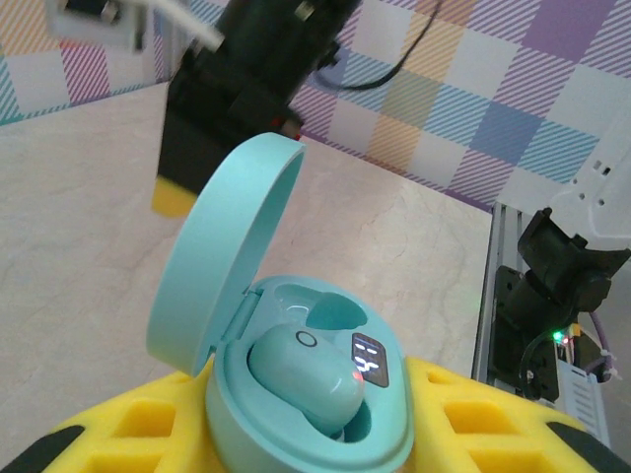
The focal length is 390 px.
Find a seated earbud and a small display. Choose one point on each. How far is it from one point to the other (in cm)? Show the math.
Seated earbud: at (294, 364), depth ~ 6.3 cm
Small display: at (369, 352), depth ~ 8.2 cm
Gap across the image ~ 1.6 cm
Depth gap = 8.2 - 6.3 = 1.9 cm
Total distance = sqrt(gap across the image**2 + depth gap**2) = sqrt(1.6**2 + 1.9**2) = 2.5 cm
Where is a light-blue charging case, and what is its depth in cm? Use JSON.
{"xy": [209, 310], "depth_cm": 5.7}
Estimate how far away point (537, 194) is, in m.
0.686
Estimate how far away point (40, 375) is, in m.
0.301
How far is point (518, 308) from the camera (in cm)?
44.2
